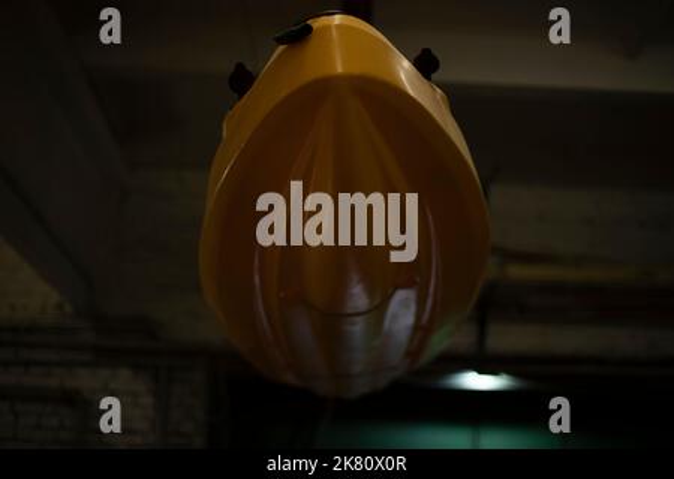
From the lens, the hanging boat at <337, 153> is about 312.5 cm away.
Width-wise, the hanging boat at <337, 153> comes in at 70.3 cm.
